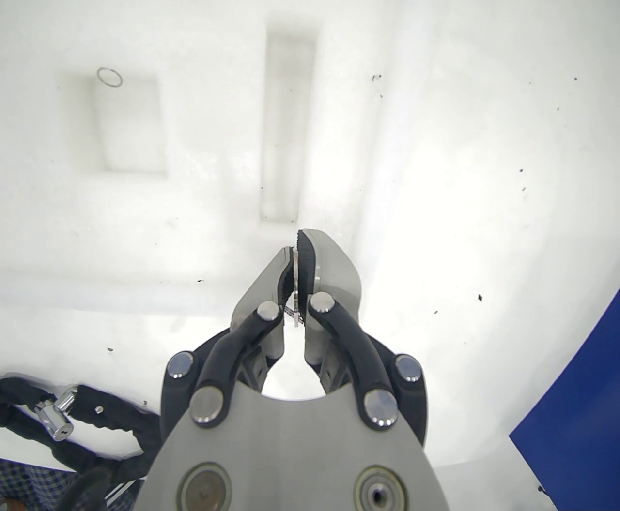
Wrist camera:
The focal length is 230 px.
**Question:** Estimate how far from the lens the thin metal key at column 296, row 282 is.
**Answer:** It's about 11.4 cm away.

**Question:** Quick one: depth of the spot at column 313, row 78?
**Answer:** The depth is 12.2 cm.

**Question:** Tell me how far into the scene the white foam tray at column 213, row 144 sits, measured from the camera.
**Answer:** About 13.1 cm.

